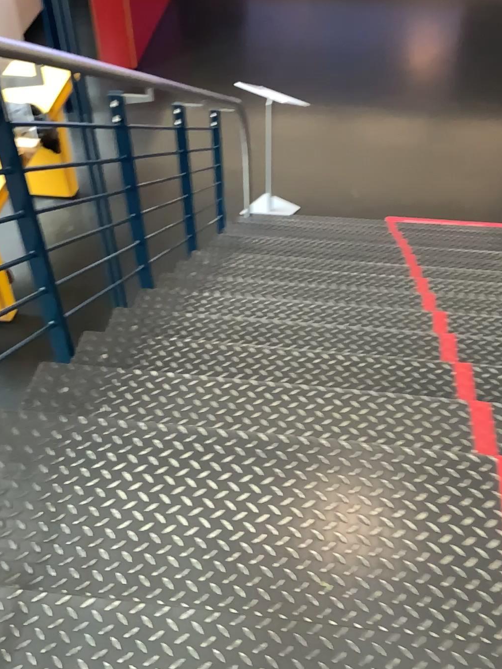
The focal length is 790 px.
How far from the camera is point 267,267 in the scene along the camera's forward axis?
12.2ft

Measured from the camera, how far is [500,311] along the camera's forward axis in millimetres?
3053

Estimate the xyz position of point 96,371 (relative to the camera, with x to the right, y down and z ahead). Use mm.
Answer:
(-433, 104, 2229)

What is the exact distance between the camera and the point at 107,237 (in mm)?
2878

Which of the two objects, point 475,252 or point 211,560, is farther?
point 475,252

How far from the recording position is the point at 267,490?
160 cm

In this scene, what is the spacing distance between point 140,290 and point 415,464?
177cm

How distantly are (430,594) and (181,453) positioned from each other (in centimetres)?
60

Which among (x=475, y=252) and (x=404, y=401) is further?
(x=475, y=252)

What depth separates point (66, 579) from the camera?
4.80 ft

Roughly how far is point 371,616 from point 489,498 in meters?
0.36

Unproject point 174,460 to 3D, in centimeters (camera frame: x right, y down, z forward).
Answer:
(-16, 27, 170)

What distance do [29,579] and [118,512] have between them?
203 millimetres

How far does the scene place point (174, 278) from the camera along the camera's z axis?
3465mm

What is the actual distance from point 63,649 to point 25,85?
1.28 metres

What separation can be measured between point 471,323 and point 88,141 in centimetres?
147

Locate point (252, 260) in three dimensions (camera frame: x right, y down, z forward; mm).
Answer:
(6, -368, 3906)

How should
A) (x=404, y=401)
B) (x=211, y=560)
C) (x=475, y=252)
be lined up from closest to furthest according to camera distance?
(x=211, y=560)
(x=404, y=401)
(x=475, y=252)

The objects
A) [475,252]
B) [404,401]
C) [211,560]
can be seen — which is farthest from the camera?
[475,252]

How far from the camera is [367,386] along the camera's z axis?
213 cm

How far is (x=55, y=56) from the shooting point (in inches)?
69.5

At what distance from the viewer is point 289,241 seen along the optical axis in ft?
14.8
